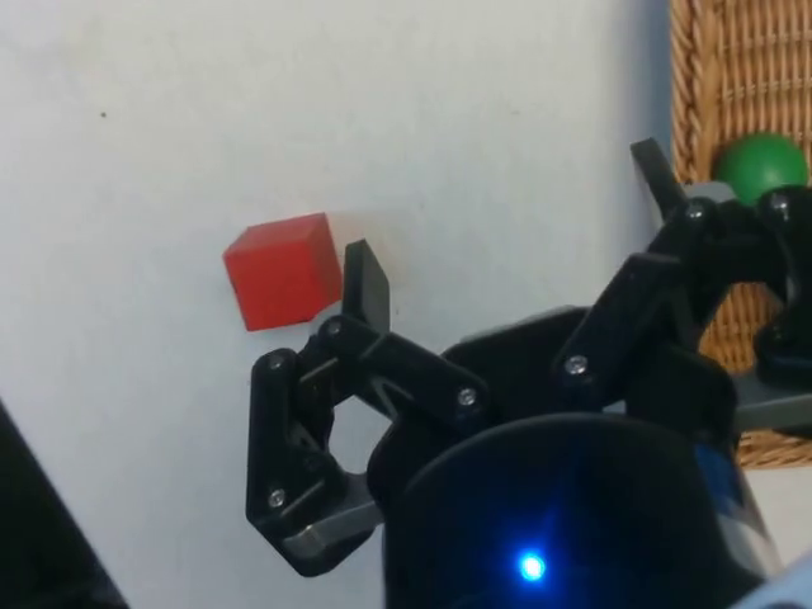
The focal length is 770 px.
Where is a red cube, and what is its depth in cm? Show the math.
Position in the image: (281, 269)
Edge pixels: (232, 286), (337, 259)
Size in pixels = √((337 - 232)² + (286 - 259)²) = 108 px
Real size ≈ 6.3 cm
Distance = focal length · real size / size in pixels = 770 · 6.3 / 108 = 44.9 cm
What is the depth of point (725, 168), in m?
0.380
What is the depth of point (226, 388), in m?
0.516
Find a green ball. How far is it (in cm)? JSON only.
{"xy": [760, 168], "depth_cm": 36.8}
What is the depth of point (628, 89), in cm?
41.0
